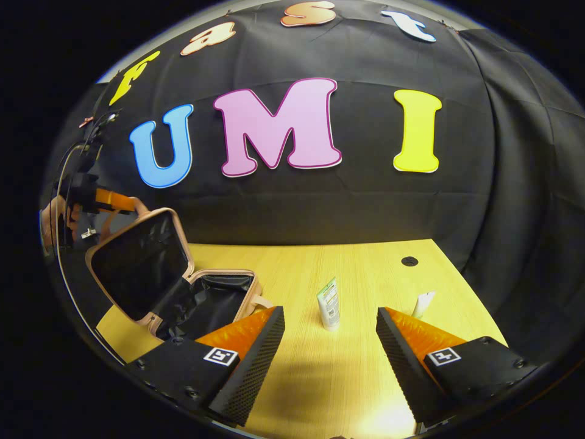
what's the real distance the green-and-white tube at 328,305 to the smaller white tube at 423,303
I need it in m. 0.178 m.
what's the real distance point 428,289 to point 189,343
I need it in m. 0.535 m.
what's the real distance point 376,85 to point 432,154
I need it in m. 0.302 m.
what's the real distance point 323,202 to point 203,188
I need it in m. 0.411 m.
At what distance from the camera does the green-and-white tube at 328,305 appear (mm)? 312 mm.
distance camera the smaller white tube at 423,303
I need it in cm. 26.7 cm.
